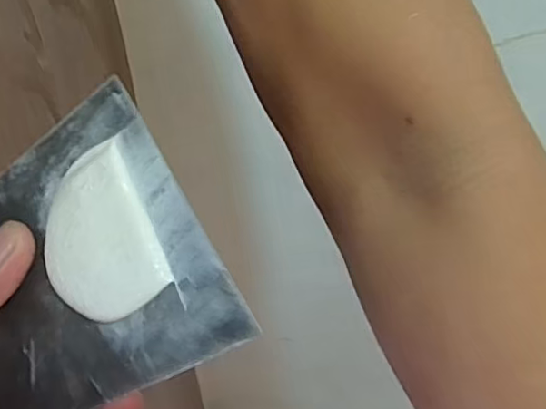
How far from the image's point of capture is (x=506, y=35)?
41.8 cm

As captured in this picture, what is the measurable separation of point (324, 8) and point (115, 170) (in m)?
0.096

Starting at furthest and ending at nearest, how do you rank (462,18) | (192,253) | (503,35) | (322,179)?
(503,35) → (322,179) → (462,18) → (192,253)

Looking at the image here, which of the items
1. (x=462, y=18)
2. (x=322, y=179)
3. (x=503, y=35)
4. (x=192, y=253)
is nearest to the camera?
(x=192, y=253)

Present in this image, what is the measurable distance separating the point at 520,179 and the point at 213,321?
11.2cm

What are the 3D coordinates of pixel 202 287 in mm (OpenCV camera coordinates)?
(-22, 26, 185)

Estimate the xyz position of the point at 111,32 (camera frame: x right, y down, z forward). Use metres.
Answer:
(-0.121, -0.129, 0.430)

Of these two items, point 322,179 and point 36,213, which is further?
point 322,179

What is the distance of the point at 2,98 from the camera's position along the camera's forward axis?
0.289 meters

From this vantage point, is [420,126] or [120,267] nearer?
[120,267]

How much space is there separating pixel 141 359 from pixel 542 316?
0.412ft

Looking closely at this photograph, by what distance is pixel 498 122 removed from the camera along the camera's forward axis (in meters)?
0.212

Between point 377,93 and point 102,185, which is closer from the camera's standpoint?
point 102,185

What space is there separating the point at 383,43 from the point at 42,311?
151mm

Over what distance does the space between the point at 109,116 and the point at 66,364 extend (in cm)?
8.4

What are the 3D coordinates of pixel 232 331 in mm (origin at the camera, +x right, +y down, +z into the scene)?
(-13, 39, 182)

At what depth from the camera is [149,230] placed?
0.622 ft

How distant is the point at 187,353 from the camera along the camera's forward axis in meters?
0.184

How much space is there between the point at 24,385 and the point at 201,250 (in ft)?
0.250

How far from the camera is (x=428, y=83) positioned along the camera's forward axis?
0.694 ft

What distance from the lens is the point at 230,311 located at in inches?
7.19

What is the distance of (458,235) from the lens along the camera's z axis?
0.207 meters

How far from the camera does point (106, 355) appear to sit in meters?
0.191
